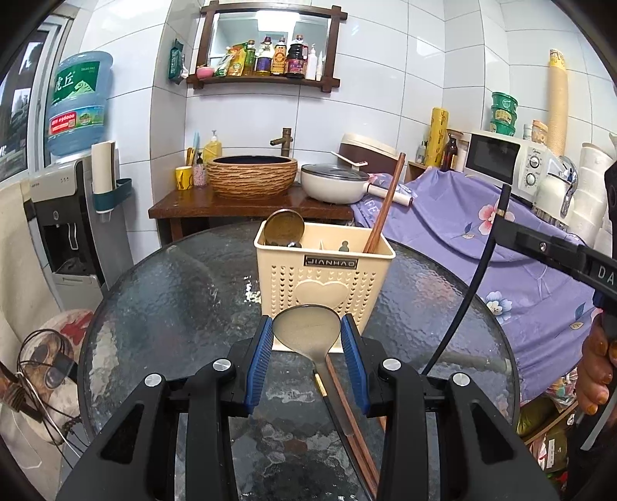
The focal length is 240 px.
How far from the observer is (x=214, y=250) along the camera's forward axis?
51.7cm

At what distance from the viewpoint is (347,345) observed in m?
0.099

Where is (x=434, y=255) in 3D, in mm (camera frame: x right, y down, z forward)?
(450, -14, 760)

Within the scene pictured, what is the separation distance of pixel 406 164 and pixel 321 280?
4.362 feet

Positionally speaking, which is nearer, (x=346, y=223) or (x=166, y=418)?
(x=166, y=418)

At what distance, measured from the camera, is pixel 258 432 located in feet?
0.637

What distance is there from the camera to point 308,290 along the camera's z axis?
0.245 metres

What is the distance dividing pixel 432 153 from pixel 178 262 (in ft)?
4.222

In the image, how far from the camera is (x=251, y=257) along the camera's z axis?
1.654 ft

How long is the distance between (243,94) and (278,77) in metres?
0.208

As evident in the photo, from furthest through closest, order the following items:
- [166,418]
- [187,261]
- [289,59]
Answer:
[289,59] > [187,261] > [166,418]

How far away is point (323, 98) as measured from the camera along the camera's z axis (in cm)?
102.7

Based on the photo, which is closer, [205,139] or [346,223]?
[346,223]

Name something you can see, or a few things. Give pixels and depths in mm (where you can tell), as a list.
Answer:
- black chopstick (474,285): 147 mm
- round glass table (174,293)
- brass spoon (284,227): 264 mm
- purple floral cloth (501,269): 592 mm
- cream utensil caddy (324,277): 238 mm
- metal spoon (309,335)

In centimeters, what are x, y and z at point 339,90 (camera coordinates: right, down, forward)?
(16.6, -89.3, 101.1)

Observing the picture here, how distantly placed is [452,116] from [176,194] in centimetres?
154.2

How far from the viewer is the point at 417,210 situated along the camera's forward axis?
82.2cm

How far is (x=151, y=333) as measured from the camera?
28.3 cm
